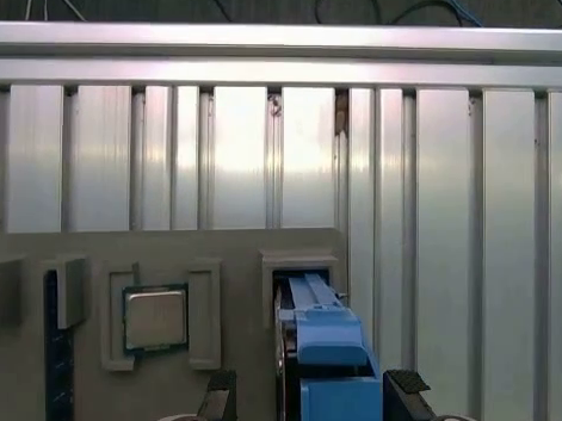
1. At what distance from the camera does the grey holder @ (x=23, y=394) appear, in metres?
0.265 m
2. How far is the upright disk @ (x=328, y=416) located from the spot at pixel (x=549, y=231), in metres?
0.226 m
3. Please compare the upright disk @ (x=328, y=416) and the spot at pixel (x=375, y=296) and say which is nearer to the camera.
The upright disk @ (x=328, y=416)
